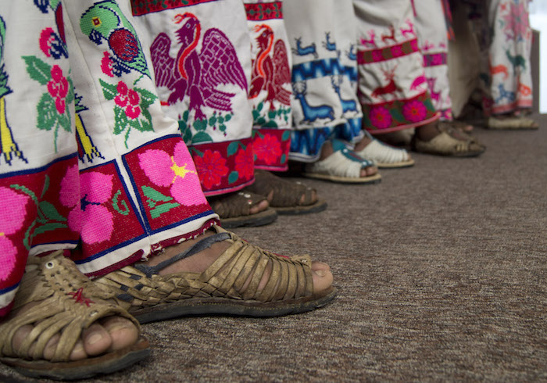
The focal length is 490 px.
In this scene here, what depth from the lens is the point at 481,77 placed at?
8.36 feet

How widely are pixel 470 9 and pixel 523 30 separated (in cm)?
48

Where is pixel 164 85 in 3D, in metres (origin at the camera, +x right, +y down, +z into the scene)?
(-0.20, -0.19, 0.91)

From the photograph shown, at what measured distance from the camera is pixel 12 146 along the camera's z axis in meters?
0.47

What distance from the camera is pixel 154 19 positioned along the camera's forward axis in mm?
870

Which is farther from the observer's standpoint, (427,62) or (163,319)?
(427,62)

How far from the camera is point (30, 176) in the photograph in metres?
0.48

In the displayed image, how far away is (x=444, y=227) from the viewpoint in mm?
916

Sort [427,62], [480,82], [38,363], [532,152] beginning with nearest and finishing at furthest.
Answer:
1. [38,363]
2. [532,152]
3. [427,62]
4. [480,82]

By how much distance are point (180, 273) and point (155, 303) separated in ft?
0.15

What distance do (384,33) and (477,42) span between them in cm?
132

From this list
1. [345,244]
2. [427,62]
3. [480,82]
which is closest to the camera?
[345,244]

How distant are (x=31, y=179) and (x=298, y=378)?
12.5 inches

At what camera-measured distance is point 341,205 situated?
44.6 inches

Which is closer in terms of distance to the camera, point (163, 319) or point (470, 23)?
point (163, 319)

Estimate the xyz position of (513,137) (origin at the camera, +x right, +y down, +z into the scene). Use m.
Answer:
(0.99, -0.22, 2.04)

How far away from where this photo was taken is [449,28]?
2.28 m

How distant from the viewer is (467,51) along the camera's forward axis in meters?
2.62

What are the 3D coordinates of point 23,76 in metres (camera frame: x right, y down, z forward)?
(-0.24, -0.11, 0.47)

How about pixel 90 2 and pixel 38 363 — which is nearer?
pixel 38 363

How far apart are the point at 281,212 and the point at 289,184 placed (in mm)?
68

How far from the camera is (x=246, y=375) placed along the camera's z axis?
1.53 feet

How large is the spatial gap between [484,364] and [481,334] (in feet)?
0.21
